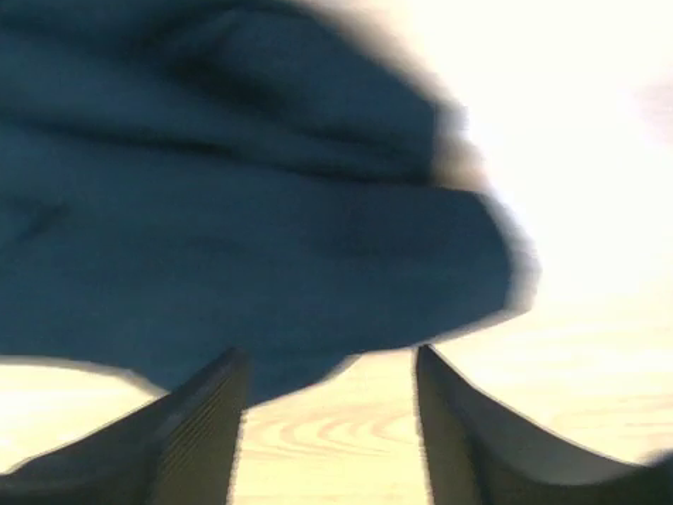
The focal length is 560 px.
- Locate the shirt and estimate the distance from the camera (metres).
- (176, 154), 0.205 m
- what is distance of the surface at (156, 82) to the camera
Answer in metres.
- The depth at the surface at (156, 82) is 0.195 m.
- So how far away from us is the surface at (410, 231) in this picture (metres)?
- From the viewpoint of this photo, the surface at (410, 231) is 0.203 m away.
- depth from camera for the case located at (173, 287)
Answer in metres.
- The camera can't see the case from here.
